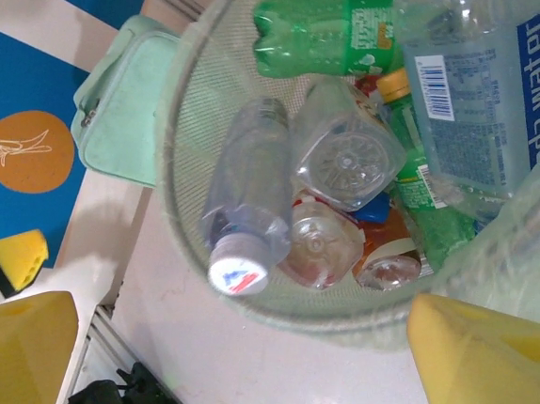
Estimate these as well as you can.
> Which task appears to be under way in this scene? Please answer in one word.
Sorting
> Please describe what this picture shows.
The picture shows a mesh bin holding several plastic bottles, with yellow gripper fingers at the lower edge and a mint-green zippered case beside the bin.
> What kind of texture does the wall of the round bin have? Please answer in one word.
Mesh
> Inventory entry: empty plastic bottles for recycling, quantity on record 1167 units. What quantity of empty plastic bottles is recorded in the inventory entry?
The recorded quantity is 1167 units.
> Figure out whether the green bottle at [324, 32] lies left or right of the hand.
Right!
